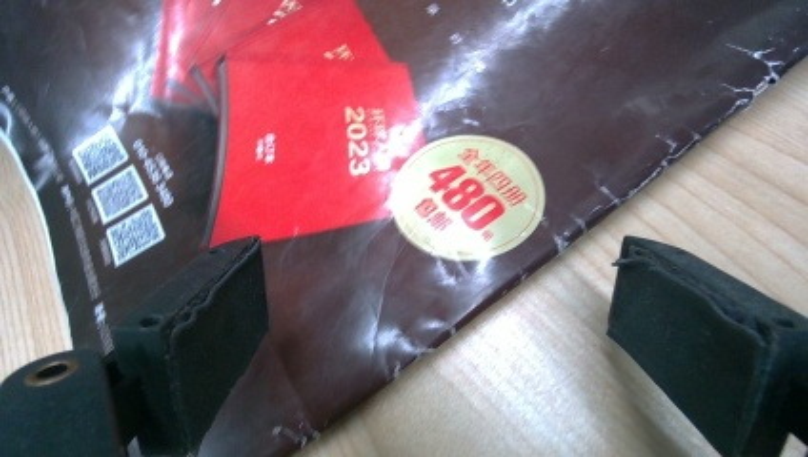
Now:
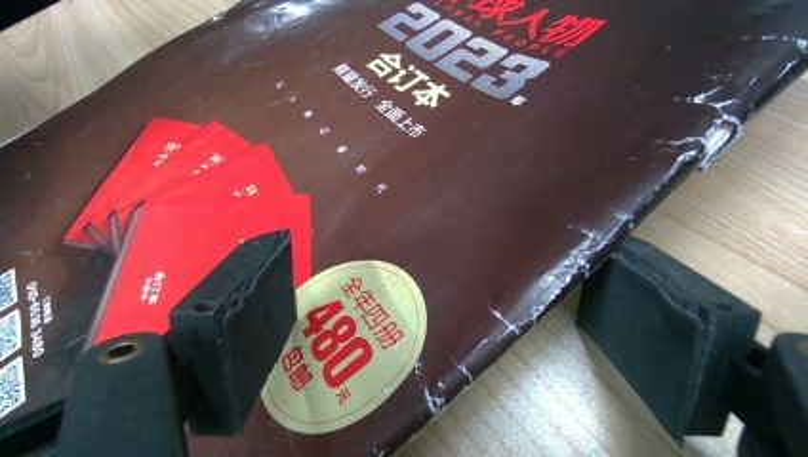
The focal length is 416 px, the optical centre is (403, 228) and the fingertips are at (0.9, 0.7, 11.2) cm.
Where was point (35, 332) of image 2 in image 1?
[159, 185]
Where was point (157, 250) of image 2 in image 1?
[259, 113]
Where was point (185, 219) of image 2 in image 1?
[279, 81]
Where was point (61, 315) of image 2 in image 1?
[182, 171]
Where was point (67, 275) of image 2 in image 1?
[173, 133]
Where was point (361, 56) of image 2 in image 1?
out of view
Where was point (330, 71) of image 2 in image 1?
out of view
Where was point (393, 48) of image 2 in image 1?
out of view
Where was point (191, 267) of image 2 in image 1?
[300, 131]
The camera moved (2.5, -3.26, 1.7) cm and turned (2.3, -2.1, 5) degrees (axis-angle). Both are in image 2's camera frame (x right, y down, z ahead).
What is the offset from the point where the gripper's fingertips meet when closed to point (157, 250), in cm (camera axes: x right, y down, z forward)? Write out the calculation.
Same point in image 1: (259, 113)
Lens distortion: small
With the camera's turn undone = (259, 113) rotated by (-2.3, 2.1, -5) degrees = (269, 144)
Disparity in x = 269 - 157 = 112 px
Pixels from centre = 269 - 403 = -134 px
Depth = (focal length · move right - pixels from centre · move ahead) / disparity = (416 · 2.5 - (-134) · 1.7) / 112 = (1040 - (-227.8)) / 112 = 1267.8 / 112 = 11.3 cm
Right of the camera = (x - centre x) · depth / focal length = (157 - 403) · 11.3 / 416 = -6.7 cm
Down from the camera = (y - centre y) · depth / focal length = (250 - 228) · 11.3 / 416 = 0.6 cm
From the fingertips = (right, down, depth) - fingertips = (-6.7, 0.6, 11.3) - (0.9, 0.7, 11.2) = (-7.6, -0.1, 0.1) cm
If I closed now, would that point be between the fingertips? no
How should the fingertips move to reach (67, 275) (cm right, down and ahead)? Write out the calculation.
Same point in image 1: (173, 133)
Lens distortion: small
With the camera's turn undone = (173, 133) rotated by (-2.3, 2.1, -5) degrees = (188, 171)
Disparity in x = 188 - 67 = 121 px
Pixels from centre = 188 - 403 = -215 px
Depth = (focal length · move right - pixels from centre · move ahead) / disparity = (416 · 2.5 - (-215) · 1.7) / 121 = (1040 - (-365.5)) / 121 = 1405.5 / 121 = 11.6 cm
Right of the camera ≈ -9.5 cm
Down from the camera ≈ 1.3 cm
From the fingertips = (right, down, depth) - fingertips = (-9.5, 1.3, 11.6) - (0.9, 0.7, 11.2) = (-10.4, 0.6, 0.4) cm
If I closed now, would that point be between the fingertips? no
